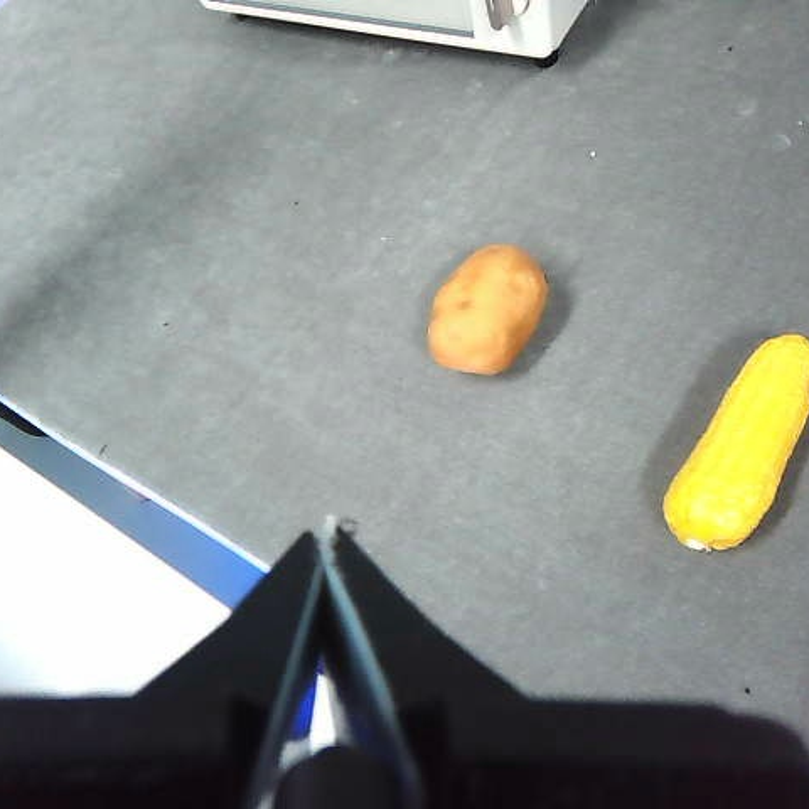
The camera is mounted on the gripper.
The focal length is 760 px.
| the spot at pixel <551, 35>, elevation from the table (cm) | 4.3 |
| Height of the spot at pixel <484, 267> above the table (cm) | 5.4 |
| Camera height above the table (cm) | 42.4 |
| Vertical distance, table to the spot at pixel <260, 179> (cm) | 0.0 |
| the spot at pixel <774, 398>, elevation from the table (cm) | 4.0 |
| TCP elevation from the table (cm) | 30.0 |
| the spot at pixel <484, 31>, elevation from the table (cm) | 4.7 |
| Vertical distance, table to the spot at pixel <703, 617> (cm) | 0.0 |
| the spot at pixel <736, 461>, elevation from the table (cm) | 4.4 |
